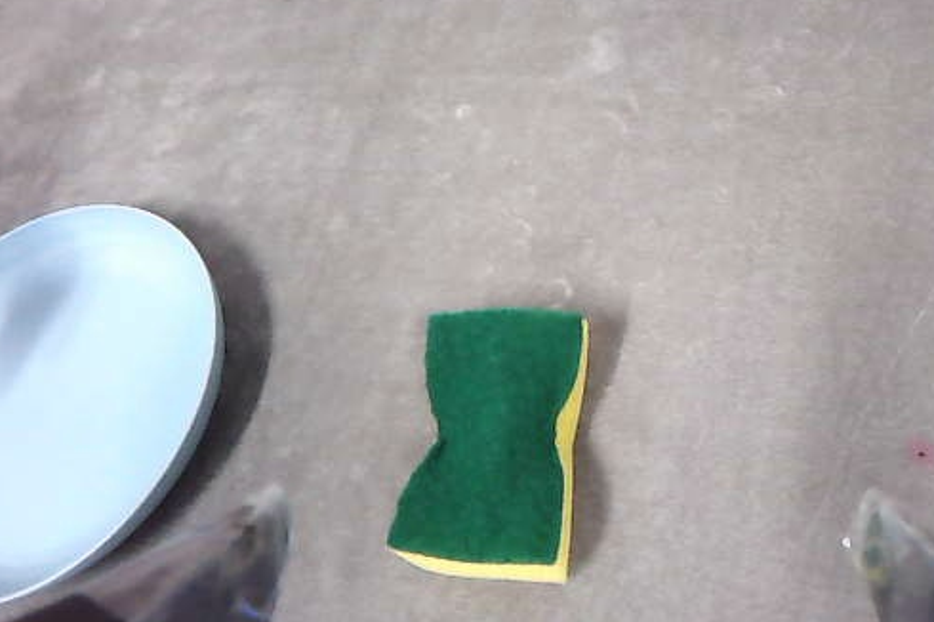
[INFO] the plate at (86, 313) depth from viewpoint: 43.3 centimetres.
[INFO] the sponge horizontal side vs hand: Left.
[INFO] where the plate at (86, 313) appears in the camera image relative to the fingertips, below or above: Above.
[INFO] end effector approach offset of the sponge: 15.6 centimetres.
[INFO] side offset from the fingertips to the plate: 24.5 centimetres left.
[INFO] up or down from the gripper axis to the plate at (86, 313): Down.
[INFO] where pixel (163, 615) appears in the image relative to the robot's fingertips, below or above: Below.
